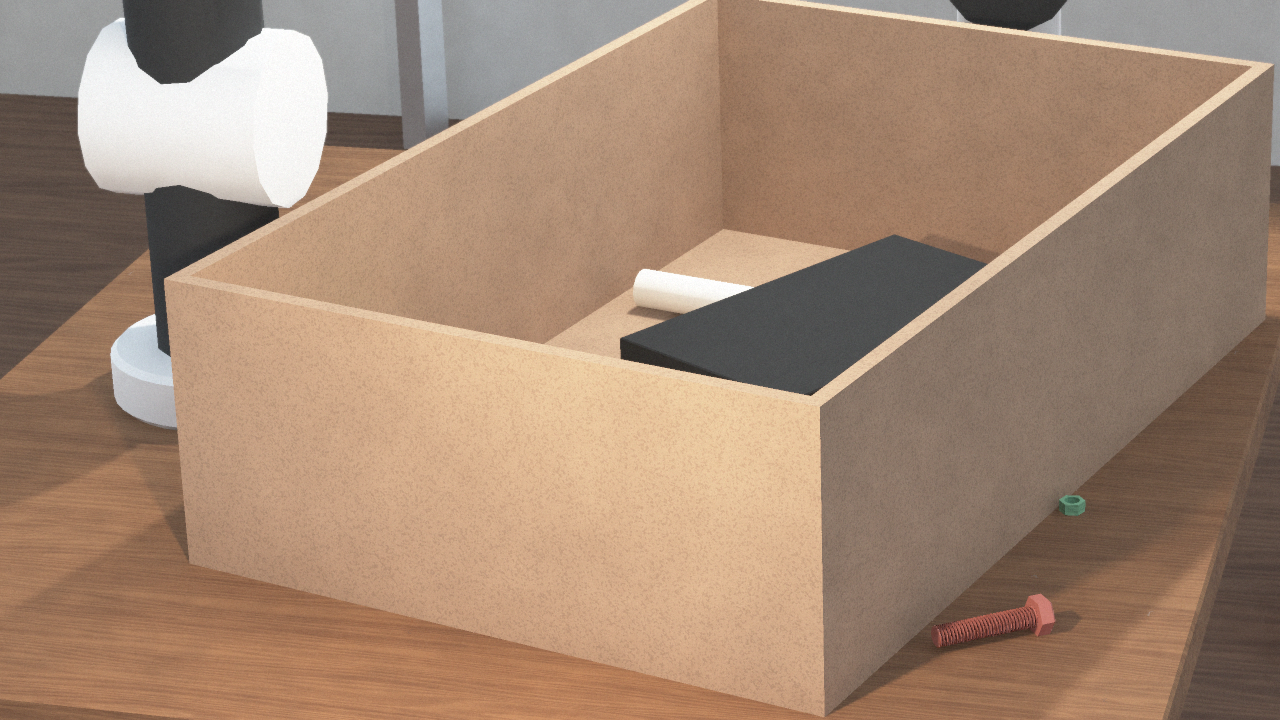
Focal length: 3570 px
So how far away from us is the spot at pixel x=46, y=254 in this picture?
Around 5.05 meters
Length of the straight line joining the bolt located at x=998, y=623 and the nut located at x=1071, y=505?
Around 0.17 meters
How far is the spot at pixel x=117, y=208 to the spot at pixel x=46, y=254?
Around 0.20 meters
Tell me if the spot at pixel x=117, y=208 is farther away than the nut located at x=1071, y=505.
Yes
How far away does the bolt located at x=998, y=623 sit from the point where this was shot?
Around 1.86 meters
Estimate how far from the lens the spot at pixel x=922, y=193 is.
Around 2.36 meters
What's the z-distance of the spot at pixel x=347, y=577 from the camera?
Around 1.93 meters
